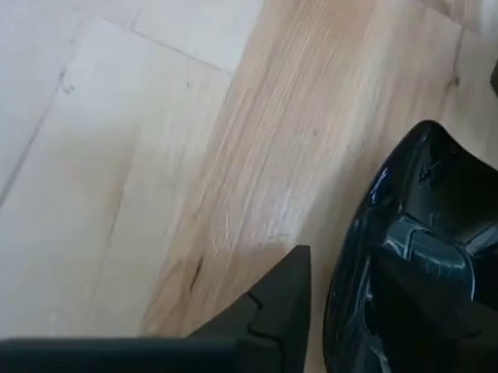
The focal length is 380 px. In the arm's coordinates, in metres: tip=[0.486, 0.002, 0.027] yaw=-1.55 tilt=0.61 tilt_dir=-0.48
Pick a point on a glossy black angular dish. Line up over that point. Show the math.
Glossy black angular dish: at (447, 214)
Going straight down, the gripper lands at: (342, 260)
Error right in the picture ≈ 0.034 m
Error up in the picture ≈ 0.014 m
Picture right, in the arm's axes = (cos(yaw), sin(yaw)) = (cos(-1.55), sin(-1.55)) = (0.021, -1.000)
Picture up, in the arm's axes = (-sin(yaw), cos(yaw)) = (1.000, 0.021)
Move = error right × picture right + error up × picture up = 0.034 × (0.021, -1.000) + 0.014 × (1.000, 0.021) = (0.015, -0.034) m
Goal = tip + move = (0.486, 0.002) + (0.015, -0.034) = (0.501, -0.032) m
Length of the move = √(0.015² + (-0.034)²) = 0.037 m
Lined up before moving (within 0.02 m)? 0.037 ≥ 0.02, so no
